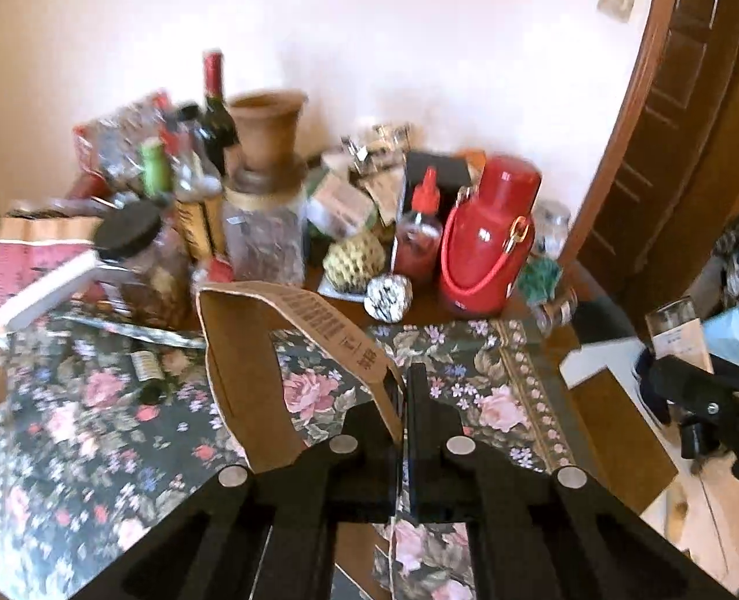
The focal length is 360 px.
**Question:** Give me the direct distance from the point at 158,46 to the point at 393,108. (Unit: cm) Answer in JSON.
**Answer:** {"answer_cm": 46}

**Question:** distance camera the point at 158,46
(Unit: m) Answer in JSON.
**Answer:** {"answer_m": 0.42}

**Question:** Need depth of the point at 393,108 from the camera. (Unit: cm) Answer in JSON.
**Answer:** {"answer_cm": 57}

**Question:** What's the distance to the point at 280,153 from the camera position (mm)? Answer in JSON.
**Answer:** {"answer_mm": 336}

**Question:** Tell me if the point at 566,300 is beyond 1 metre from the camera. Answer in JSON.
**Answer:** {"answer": false}

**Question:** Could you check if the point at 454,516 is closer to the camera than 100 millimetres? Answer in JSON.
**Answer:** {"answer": true}

